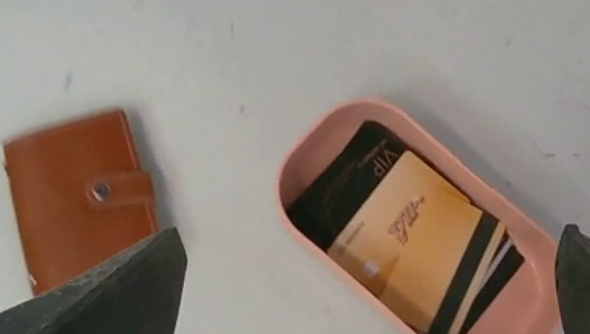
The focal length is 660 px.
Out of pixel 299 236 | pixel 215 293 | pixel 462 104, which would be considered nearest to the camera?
pixel 299 236

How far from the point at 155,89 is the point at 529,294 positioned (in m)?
0.280

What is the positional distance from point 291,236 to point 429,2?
198 millimetres

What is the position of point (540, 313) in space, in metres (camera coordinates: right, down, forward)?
(0.155, 0.093, 0.402)

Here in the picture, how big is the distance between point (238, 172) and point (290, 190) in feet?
0.146

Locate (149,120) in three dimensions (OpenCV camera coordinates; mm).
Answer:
(-94, -31, 450)

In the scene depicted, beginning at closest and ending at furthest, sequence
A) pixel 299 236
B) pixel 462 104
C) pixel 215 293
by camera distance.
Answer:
pixel 299 236, pixel 215 293, pixel 462 104

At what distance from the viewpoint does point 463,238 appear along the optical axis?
16.21 inches

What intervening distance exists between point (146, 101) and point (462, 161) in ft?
0.706

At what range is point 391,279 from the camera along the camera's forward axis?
0.403 metres

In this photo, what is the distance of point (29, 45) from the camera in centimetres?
46.4

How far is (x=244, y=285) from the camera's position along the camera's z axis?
16.54 inches

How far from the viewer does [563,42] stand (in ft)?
1.528

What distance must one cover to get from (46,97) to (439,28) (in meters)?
0.271

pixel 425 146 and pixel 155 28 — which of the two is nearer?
pixel 425 146

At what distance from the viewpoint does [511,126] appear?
0.448 meters

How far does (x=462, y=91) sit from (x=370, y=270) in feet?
0.480

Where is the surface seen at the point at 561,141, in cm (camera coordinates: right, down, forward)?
(18.7, -1.8, 44.5)

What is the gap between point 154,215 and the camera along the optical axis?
41.9 cm

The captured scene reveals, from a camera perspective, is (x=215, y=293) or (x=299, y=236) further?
(x=215, y=293)

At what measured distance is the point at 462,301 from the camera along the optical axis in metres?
0.404

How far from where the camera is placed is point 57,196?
41.6 centimetres
